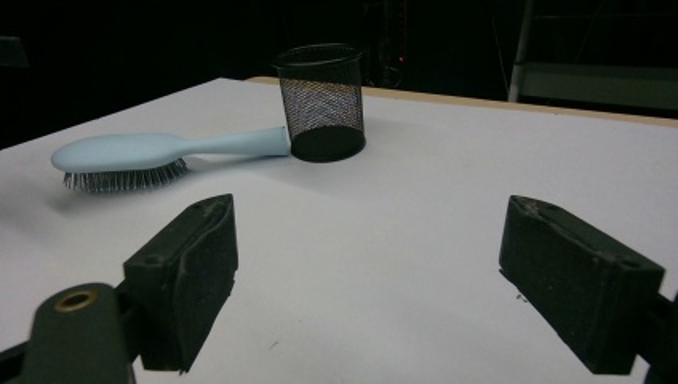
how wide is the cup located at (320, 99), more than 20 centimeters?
nope
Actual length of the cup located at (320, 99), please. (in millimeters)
I'd say 125 millimeters.
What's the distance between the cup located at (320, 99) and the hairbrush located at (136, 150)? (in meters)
Somewhere around 0.179 meters.
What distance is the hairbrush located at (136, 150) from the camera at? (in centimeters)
Somewhere near 32.5 centimeters.
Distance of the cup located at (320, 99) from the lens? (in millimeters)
320 millimeters.
